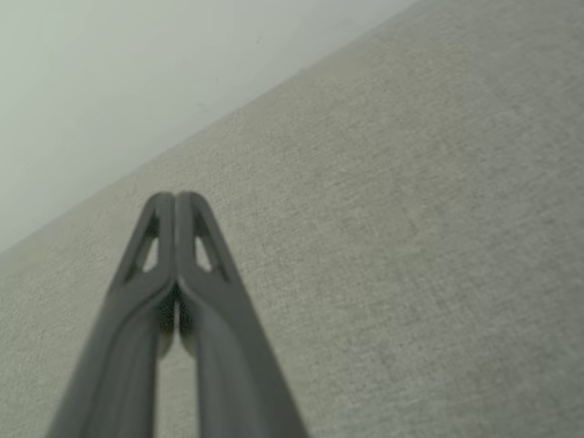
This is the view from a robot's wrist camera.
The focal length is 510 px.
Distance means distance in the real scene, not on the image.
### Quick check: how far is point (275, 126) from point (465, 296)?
0.211 m

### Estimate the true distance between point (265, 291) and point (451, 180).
0.102 m

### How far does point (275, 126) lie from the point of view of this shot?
0.383 m

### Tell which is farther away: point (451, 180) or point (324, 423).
point (451, 180)

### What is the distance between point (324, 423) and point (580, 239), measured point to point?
0.115 m

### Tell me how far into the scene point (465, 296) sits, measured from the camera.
0.212 m

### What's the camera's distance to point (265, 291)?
0.261 m

